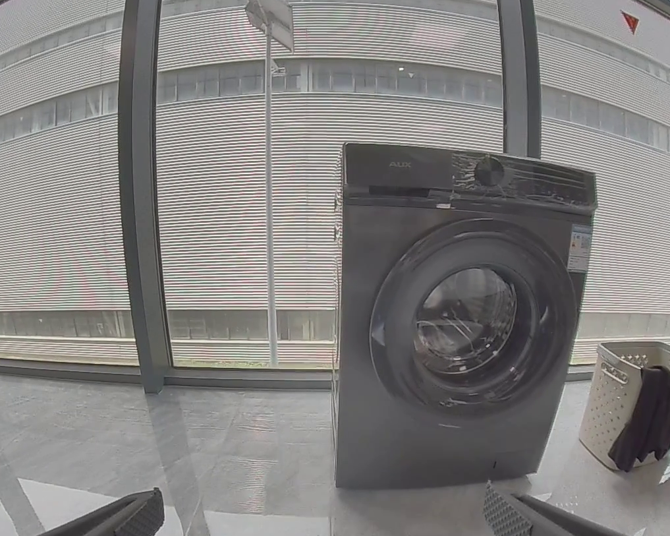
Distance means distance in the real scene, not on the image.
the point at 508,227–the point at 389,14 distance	1.07 meters
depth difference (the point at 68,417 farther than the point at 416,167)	0.35 meters
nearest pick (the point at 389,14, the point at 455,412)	the point at 455,412
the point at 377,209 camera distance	0.66 meters
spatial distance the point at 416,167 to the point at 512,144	0.86 meters
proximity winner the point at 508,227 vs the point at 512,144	the point at 508,227
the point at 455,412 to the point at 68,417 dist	1.35 meters
